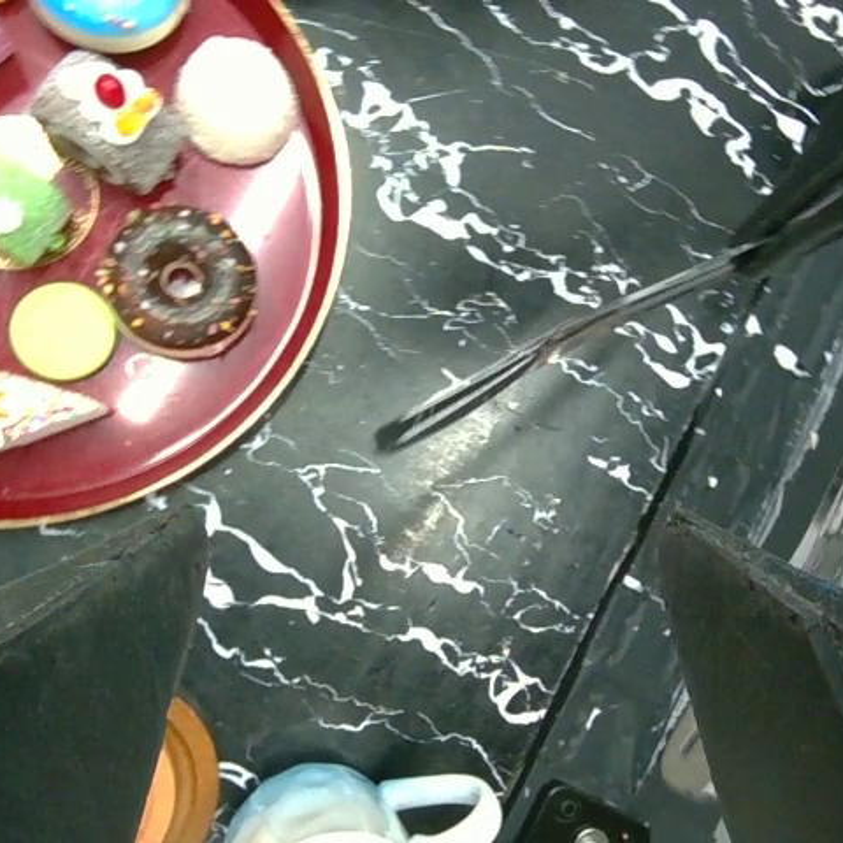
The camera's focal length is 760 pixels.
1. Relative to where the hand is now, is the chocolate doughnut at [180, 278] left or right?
left
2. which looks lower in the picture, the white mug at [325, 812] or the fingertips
the white mug at [325, 812]
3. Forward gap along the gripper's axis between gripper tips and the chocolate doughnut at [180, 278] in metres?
approximately 0.187 m
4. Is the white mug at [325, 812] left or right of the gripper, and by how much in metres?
left 0.045 m
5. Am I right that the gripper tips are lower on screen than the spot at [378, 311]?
yes
